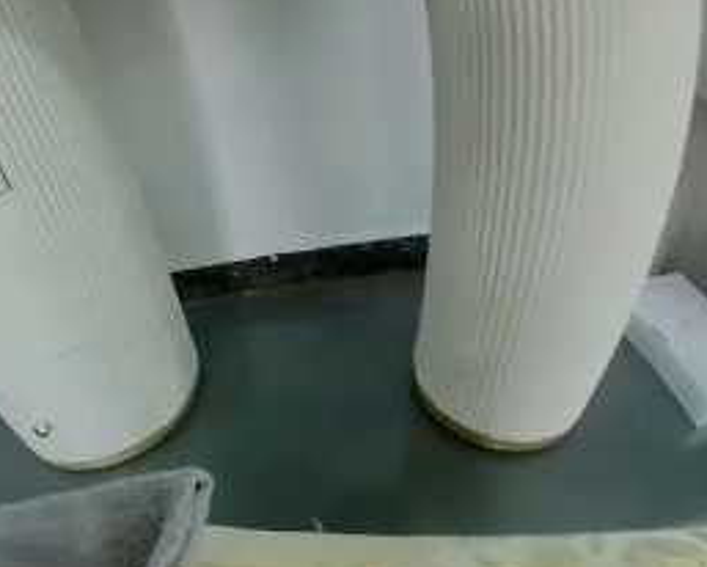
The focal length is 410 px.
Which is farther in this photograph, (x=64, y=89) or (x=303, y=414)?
(x=303, y=414)

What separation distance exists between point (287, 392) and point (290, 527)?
255 mm

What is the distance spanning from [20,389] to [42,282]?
178 millimetres

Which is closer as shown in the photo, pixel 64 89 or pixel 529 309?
pixel 64 89

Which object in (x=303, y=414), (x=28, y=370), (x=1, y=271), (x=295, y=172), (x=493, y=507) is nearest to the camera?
(x=1, y=271)

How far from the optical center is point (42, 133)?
0.357m

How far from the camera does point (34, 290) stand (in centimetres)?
38.5

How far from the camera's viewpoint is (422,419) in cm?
69.0

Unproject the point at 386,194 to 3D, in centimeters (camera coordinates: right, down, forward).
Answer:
(7.2, -18.4, 94.1)

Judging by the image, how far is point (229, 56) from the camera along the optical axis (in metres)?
0.733

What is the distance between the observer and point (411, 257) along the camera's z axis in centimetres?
102.8

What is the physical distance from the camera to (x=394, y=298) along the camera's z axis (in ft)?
3.120

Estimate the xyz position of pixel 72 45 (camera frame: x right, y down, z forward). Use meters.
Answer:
(-0.287, -0.303, 0.402)

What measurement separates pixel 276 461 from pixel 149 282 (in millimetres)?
339

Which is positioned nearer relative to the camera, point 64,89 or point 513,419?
point 64,89

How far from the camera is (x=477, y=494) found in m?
0.582

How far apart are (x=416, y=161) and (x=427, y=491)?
2.046 ft

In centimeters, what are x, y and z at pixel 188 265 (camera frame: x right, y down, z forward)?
(-36.3, -5.2, 91.5)

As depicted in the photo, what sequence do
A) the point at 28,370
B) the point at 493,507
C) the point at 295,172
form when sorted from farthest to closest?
the point at 295,172 > the point at 493,507 > the point at 28,370

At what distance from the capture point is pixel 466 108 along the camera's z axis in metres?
0.469

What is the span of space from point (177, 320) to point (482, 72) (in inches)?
21.18

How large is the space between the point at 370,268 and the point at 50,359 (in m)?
0.734

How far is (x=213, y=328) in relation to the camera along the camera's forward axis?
2.876 ft
